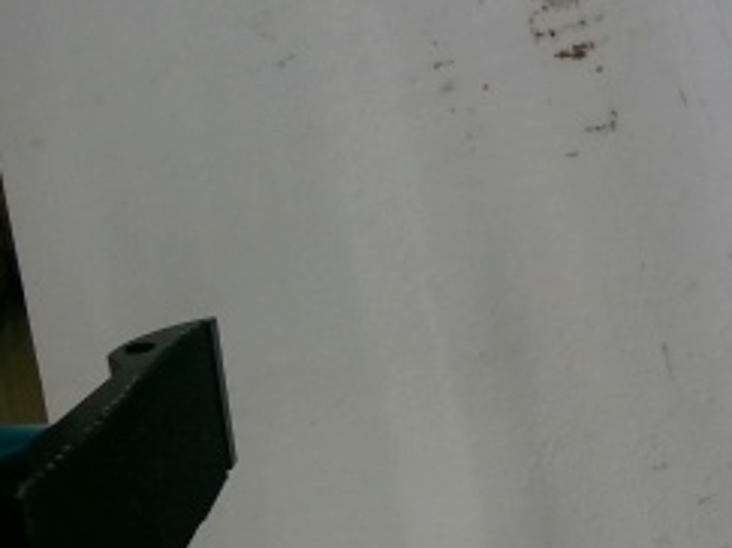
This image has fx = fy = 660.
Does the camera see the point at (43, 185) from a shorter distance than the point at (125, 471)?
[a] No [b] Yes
a
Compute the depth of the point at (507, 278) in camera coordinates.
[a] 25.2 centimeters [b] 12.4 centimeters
a
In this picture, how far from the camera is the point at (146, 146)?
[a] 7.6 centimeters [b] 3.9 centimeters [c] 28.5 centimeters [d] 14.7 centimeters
c
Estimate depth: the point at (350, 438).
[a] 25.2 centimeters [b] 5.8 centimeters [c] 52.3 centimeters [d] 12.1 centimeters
a
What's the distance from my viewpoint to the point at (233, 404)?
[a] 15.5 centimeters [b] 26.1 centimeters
b
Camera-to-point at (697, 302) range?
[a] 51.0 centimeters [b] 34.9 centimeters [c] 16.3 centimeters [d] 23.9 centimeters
d
